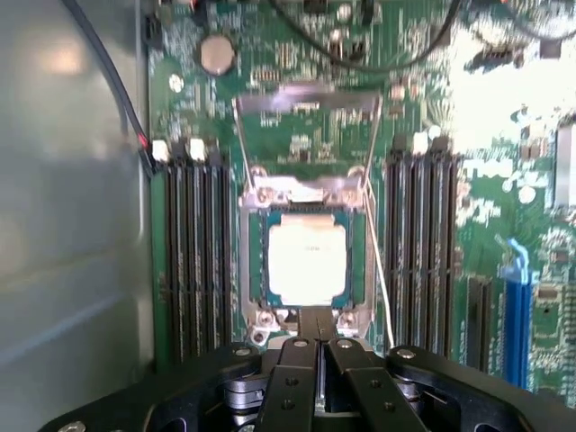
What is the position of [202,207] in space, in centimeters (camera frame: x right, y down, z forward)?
(-4.8, -0.7, 20.1)

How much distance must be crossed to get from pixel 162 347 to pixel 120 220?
3.32 inches

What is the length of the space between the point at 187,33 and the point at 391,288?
18.4 cm

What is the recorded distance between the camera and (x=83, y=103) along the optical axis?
14.7cm

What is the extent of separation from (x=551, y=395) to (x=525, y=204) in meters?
0.110

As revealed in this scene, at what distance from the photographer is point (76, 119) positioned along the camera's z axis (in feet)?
0.470

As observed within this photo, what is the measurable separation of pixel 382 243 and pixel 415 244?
0.71 inches

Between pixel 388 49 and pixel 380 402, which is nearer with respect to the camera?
pixel 380 402

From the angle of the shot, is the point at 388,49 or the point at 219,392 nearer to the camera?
the point at 219,392

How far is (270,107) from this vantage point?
0.480 ft

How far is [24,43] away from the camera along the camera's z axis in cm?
11.7

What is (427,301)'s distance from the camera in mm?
197

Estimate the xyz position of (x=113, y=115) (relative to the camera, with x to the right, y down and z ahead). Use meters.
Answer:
(-0.085, -0.051, 0.172)

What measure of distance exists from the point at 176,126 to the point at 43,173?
0.291ft

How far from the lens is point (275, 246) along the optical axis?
7.70 inches

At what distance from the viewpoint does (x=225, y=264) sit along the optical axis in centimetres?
20.3

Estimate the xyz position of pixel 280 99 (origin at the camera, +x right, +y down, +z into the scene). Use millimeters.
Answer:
(-3, -48, 142)

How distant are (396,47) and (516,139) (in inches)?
3.24

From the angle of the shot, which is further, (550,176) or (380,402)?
(550,176)

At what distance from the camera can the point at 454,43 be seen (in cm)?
19.0

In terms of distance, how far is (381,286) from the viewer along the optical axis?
199 mm
